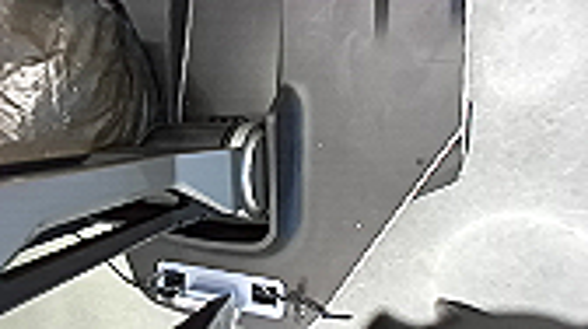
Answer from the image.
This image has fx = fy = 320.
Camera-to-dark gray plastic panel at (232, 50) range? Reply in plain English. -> It's about 488 millimetres away.
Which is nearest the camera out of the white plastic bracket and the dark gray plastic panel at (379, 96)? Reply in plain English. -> Closer: the dark gray plastic panel
